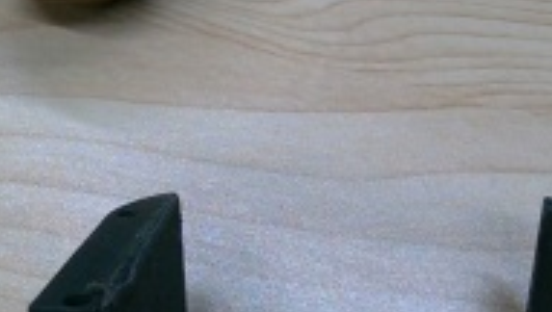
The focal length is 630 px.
Who's farther from the camera here, point <281, 36> or point <501, 209>? -> point <281, 36>
What's the depth of point <533, 93> in this frame? Report lengths in cm. -> 13.2 cm
How far back from the lens is point <492, 206>? Report lengths in cm. -> 11.6 cm
